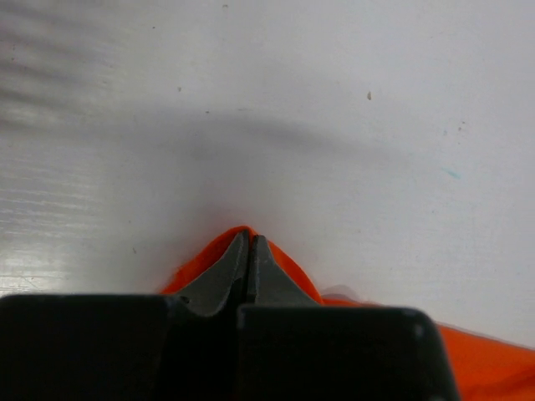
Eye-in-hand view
### Does the orange cloth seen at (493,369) lie on the left-hand or right-hand side of the gripper?
Right

### How far does the camera sit from the orange cloth? Measure in cm.
Approx. 26.9 cm

